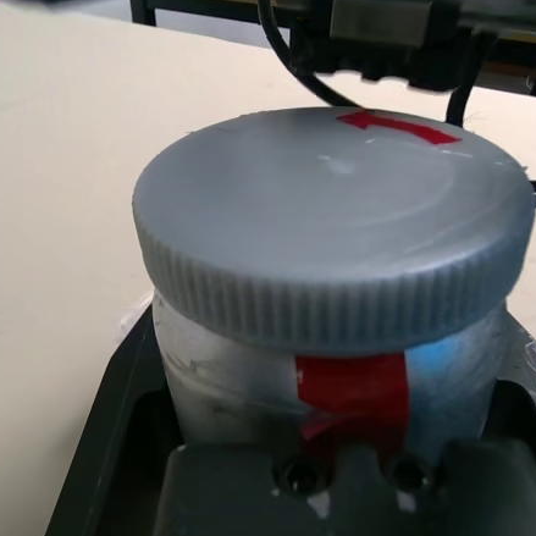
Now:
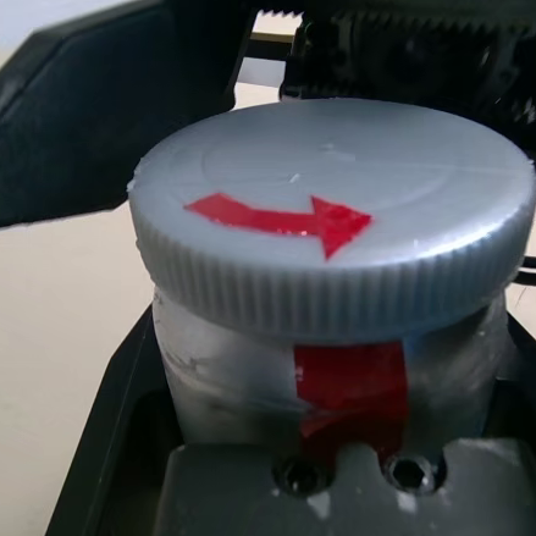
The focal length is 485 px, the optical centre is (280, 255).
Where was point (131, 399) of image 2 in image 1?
on the gripper
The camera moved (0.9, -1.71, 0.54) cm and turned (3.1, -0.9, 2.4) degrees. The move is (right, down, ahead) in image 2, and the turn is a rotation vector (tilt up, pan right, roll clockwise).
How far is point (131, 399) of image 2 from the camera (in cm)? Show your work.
In image 1: it moves with the camera, so can't triangulate
Depth by eye ≈ 7.7 cm
